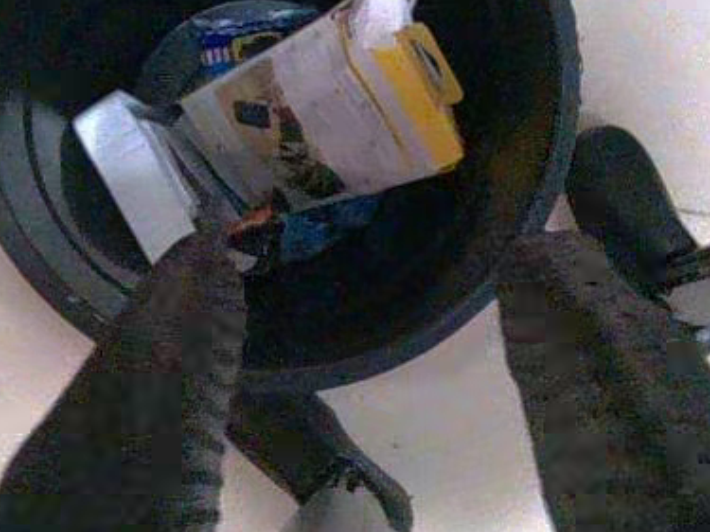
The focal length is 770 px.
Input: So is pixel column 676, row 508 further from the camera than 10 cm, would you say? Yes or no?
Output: No
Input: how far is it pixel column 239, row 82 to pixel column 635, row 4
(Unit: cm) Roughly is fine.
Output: 32 cm
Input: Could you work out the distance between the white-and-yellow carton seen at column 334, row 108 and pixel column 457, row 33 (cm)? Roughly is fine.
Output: 8 cm
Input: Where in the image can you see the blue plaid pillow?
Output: Not in this picture
